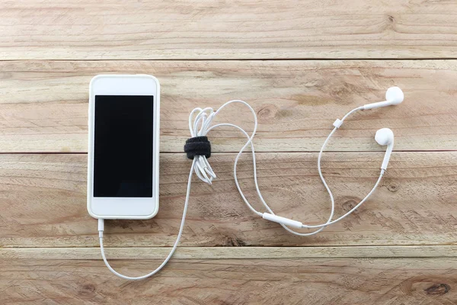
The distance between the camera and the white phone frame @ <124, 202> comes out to 587 millimeters.
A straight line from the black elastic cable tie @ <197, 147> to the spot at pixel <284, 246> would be 118 millimeters long.
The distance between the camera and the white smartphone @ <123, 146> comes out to 589 millimeters.
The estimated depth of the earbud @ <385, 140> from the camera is 591 millimeters.
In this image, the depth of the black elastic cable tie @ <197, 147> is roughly 569 millimeters.
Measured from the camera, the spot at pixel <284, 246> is 594 millimeters away.
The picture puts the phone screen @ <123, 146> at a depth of 589 millimeters.
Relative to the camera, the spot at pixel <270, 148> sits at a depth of 603 millimeters.
